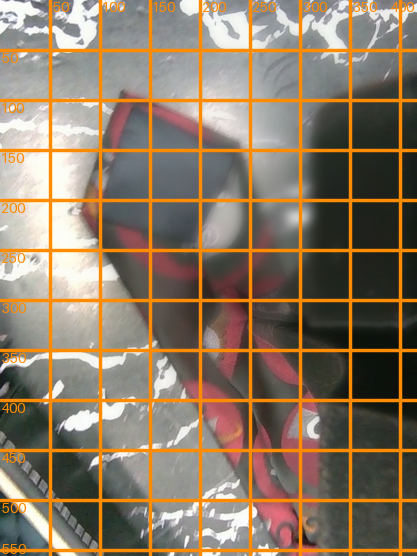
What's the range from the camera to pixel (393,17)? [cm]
It's roughly 20.2 centimetres from the lens.
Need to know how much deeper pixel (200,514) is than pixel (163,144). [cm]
About 2.8 centimetres further away.
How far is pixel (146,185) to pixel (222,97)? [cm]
They're about 5.6 centimetres apart.
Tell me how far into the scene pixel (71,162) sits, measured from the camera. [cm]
Its depth is about 16.8 centimetres.
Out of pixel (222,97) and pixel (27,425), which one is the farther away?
Pixel (222,97), by depth.
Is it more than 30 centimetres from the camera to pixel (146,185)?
nope
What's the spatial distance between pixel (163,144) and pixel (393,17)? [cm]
About 14.3 centimetres, straight-line.
